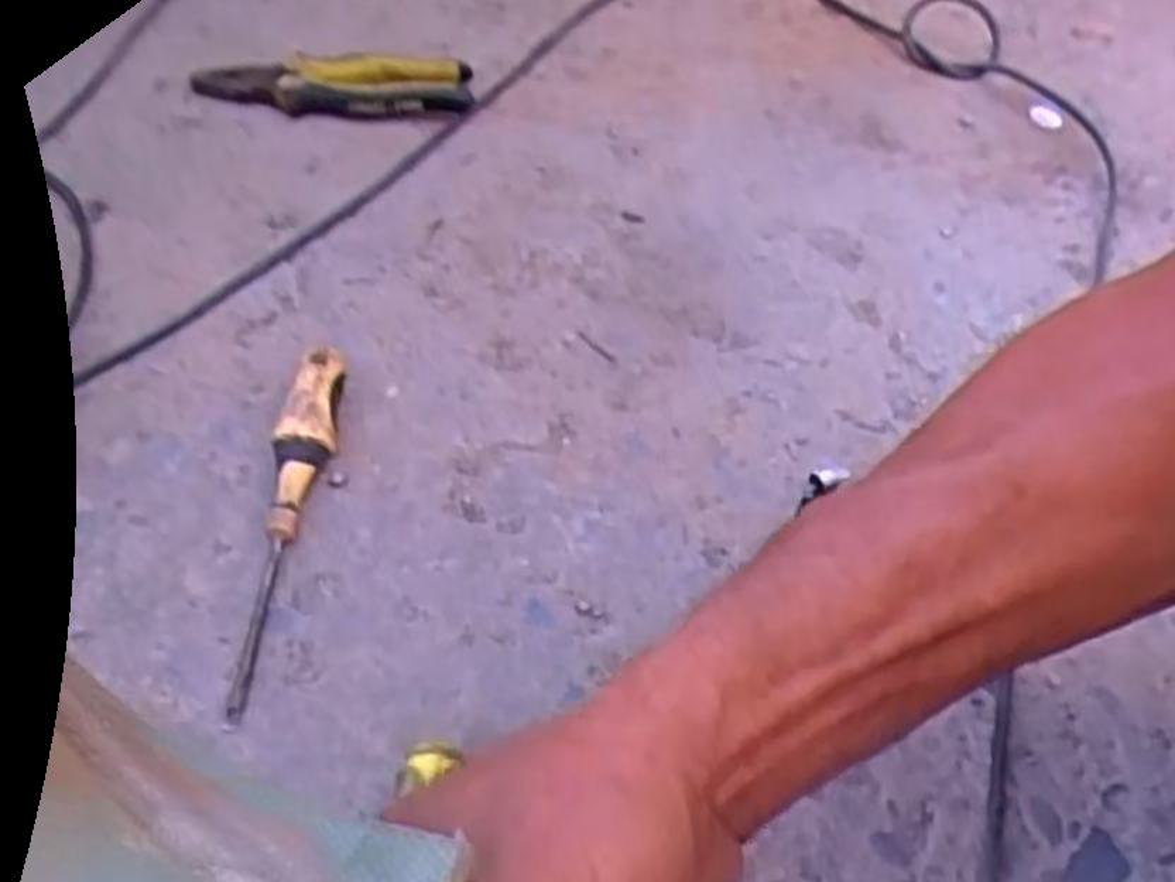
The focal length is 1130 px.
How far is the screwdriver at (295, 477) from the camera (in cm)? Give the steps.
Edge pixels: (302, 358), (238, 724)
Actual size parallel to the image plane ≈ 18.9 cm
Size in the image = sqrt((302 - 238)^2 + (724 - 358)^2) = 372 px
Depth = focal length * actual size / size in the image = 1130 * 18.9 / 372 = 57.4 cm
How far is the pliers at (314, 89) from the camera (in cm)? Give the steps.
Edge pixels: (189, 85), (467, 85)
Actual size parallel to the image plane ≈ 19.8 cm
Size in the image = 467 - 189 = 278 px
Depth = focal length * actual size / size in the image = 1130 * 19.8 / 278 = 80.5 cm
